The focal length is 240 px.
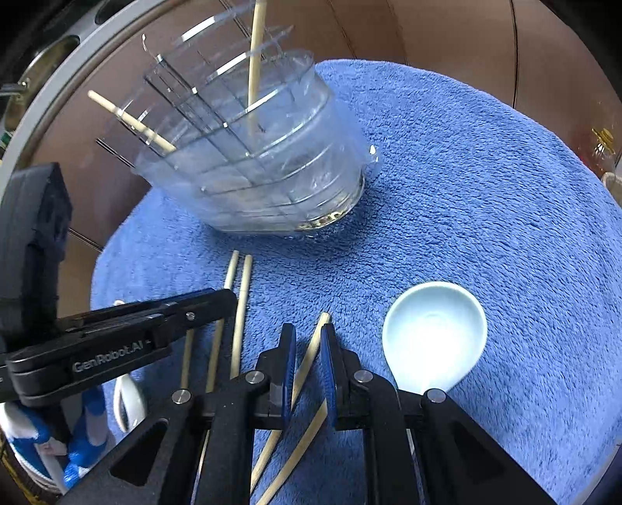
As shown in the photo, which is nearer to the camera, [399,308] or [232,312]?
[399,308]

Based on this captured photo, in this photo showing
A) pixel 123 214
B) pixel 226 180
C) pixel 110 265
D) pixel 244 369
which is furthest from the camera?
pixel 123 214

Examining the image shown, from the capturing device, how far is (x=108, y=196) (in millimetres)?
349

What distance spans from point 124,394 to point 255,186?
22.4cm

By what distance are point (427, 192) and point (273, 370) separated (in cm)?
13.9

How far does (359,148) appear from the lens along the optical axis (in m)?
0.126

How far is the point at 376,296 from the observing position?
0.128 meters

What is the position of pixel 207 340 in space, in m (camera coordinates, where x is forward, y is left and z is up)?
(0.161, 0.074, -0.052)

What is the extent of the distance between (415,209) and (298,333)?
0.106 m

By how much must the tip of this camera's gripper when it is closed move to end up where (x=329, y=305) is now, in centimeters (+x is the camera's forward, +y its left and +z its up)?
(0.8, -1.2, 1.6)

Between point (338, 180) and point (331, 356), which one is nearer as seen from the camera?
point (331, 356)

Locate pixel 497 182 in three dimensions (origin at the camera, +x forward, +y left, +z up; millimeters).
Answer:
(119, -132, 62)

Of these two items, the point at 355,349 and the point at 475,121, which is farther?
the point at 475,121

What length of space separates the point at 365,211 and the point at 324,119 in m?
0.071

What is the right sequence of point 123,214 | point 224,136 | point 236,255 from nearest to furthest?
point 224,136 < point 236,255 < point 123,214

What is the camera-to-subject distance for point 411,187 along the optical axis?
14.4 cm

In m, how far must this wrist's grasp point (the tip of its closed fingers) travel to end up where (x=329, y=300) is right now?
0.024

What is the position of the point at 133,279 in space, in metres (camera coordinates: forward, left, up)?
(0.239, 0.216, -0.012)

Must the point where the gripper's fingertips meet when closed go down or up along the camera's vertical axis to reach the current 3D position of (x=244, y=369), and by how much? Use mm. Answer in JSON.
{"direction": "down", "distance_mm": 27}

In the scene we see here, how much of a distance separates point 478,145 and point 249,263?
204 mm

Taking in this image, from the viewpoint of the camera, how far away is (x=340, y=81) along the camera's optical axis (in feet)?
0.783

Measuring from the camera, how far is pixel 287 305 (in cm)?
14.7

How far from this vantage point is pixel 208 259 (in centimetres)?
19.2

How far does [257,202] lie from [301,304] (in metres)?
0.066

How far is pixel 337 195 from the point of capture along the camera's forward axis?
5.05 inches

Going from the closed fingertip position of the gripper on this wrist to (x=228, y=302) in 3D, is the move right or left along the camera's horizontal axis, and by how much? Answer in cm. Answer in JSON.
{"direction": "left", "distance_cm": 5.3}

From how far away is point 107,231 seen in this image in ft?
1.262
